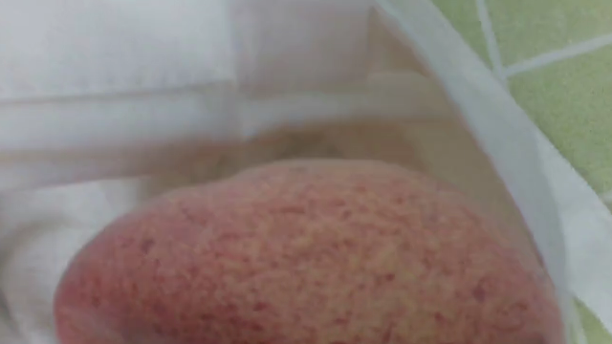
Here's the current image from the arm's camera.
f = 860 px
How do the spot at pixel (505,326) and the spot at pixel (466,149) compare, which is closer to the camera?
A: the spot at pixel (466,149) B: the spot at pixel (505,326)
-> B
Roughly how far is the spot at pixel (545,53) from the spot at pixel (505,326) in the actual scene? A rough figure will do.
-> 5 in
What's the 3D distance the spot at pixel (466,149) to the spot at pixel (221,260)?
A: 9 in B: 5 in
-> B
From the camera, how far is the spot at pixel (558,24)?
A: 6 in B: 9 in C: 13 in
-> B
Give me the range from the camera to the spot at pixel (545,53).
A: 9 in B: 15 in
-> A
